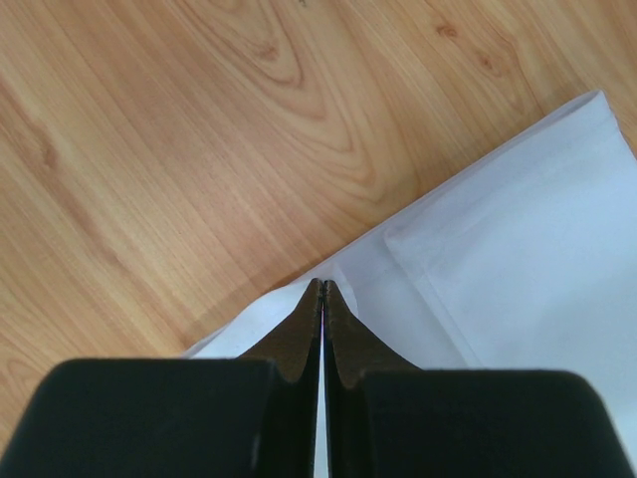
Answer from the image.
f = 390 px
Q1. I'd like the distance from the camera to the point at (581, 249). Give it in centimeters. Just the number.
A1. 18

Q2. What depth does the camera see the point at (354, 234) at, in centimeters? Just the number.
A2. 19

Q3. Please tell me the depth of the point at (144, 260) as seen from the camera. Give it in centimeters. Just the number.
A3. 19

Q4. depth of the point at (263, 154)
Give it in centimeters. Just the number.
A4. 18

Q5. how far is it the point at (197, 55) to the point at (459, 87)
Give it in centimeters. Just the number.
A5. 12

Q6. Determine the distance from the point at (144, 260) to the point at (263, 154). Give it in centimeters. Just the number.
A6. 8

Q7. The point at (486, 241) — depth, in centimeters? Just the number.
A7. 18

Q8. Find the real distance, not the image one, between the point at (486, 241) and the point at (581, 249). Give it in centimeters. Just the number.
A8. 5

